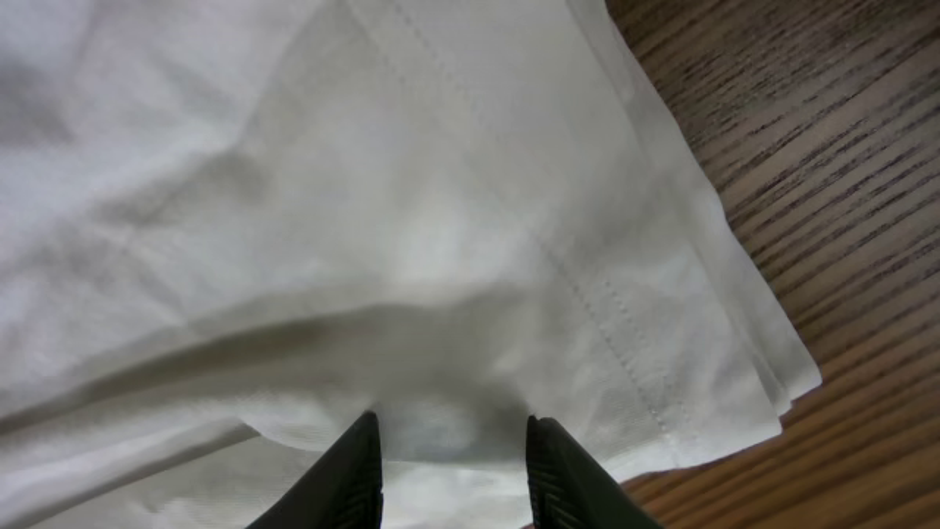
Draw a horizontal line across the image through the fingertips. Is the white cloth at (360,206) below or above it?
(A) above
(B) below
(A)
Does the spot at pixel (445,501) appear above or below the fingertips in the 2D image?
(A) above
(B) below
(B)
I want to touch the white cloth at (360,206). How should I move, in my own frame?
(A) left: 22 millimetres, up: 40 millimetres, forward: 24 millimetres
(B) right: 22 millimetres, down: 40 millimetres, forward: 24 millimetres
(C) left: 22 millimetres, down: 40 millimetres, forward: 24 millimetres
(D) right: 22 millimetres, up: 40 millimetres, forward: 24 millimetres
(A)
